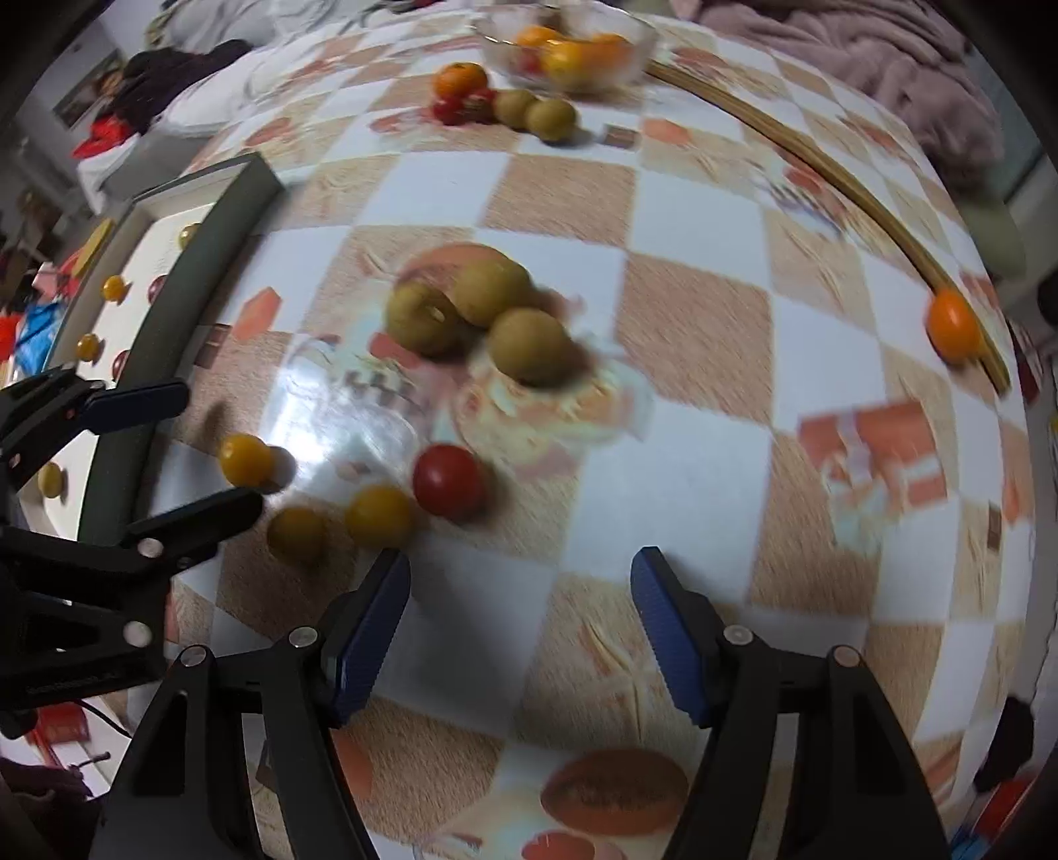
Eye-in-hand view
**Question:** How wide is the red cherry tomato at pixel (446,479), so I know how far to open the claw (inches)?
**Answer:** Approximately 0.9 inches

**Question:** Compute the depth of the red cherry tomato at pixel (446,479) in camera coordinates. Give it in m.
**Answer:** Approximately 0.116 metres

